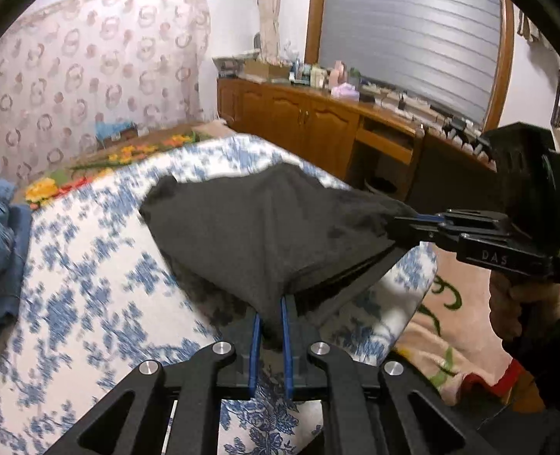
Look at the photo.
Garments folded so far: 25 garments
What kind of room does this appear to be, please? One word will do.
Bedroom

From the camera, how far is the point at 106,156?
Close to 1.025 metres.

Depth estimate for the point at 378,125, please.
The point at 378,125 sits about 1.184 metres away.

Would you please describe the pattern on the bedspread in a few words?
Blue flowers on white

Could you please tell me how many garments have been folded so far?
So far, 25 garments have been folded.

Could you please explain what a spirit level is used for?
A spirit level is used to check whether a surface is perfectly horizontal or vertical.

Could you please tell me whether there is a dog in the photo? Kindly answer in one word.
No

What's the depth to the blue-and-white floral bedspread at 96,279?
That's 0.195 metres.

